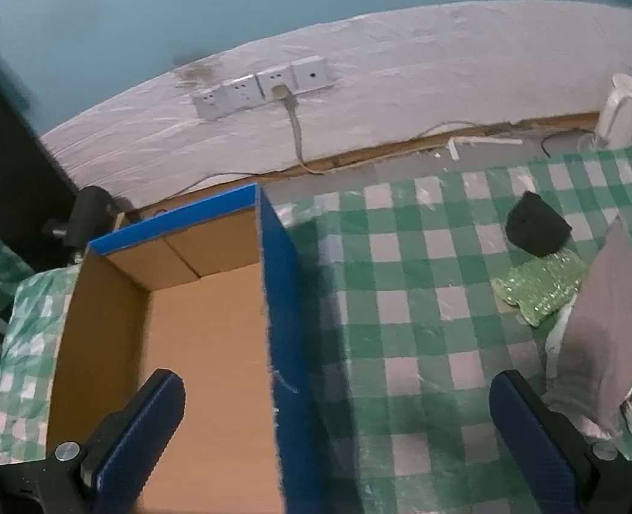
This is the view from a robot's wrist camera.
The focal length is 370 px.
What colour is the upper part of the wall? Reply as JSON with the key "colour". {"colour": "blue"}
What's the extra depth of point (542, 128) beyond the grey garment at (601, 334)? A rough figure will do. From the camera, point (542, 128) is more distant than the grey garment at (601, 334) by 72 cm.
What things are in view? An open cardboard box, a checked tablecloth, some crumpled cloths, a row of wall sockets with a cable, and two gripper fingers.
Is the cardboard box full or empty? Empty
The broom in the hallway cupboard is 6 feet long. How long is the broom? The broom is 6 feet long.
